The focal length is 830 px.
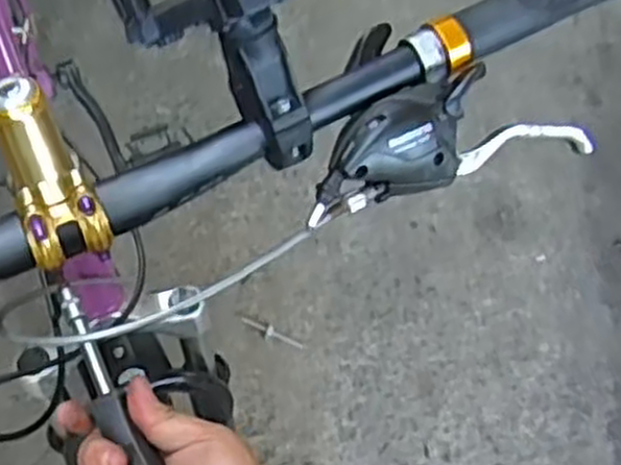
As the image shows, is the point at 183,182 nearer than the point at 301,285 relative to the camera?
Yes

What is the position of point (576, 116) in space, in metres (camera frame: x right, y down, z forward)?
(0.499, -0.218, 1.657)

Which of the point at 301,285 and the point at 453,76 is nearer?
the point at 453,76

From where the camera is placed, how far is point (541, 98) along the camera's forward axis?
1660mm

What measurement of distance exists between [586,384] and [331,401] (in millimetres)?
424

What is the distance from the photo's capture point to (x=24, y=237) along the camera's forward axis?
418mm

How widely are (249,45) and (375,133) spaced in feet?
0.282

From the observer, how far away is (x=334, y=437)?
52.32 inches

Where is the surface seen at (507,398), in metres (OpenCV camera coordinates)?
(0.321, 0.274, 1.396)

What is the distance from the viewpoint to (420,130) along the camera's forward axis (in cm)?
45.5

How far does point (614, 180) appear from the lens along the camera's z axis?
1598mm

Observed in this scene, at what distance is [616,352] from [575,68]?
1.893 ft

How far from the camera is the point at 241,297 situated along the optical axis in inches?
55.10

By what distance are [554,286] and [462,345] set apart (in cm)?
19.8

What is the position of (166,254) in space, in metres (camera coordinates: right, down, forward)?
(-0.244, 0.038, 1.391)

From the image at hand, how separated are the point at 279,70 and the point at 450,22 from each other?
10.8 cm

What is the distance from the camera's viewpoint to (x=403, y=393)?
1375 millimetres

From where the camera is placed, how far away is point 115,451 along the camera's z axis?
369 millimetres

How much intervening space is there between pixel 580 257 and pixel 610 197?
146mm

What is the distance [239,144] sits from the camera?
1.440ft
